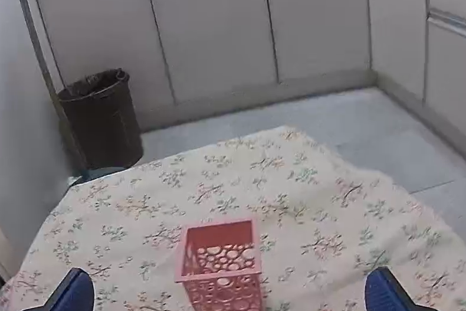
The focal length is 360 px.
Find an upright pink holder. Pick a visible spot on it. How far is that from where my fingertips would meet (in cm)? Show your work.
Where the fingertips would meet: at (230, 270), depth: about 13.1 cm
Upright pink holder: at (223, 277), depth: about 31.9 cm
Ahead = object depth - fingertip depth = 31.9 - 13.1 = 18.8 cm
Right of the fingertips: about -0.6 cm
Down from the fingertips: about 5.7 cm
Straight-line distance = sqrt(ahead^2 + right^2 + down^2) = sqrt(18.8^2 + (-0.6)^2 + 5.7^2) = 19.7 cm
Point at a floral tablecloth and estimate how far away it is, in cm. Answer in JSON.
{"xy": [291, 191], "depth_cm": 55.2}
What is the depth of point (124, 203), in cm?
60.4
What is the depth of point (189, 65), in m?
1.34
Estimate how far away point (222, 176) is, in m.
0.62
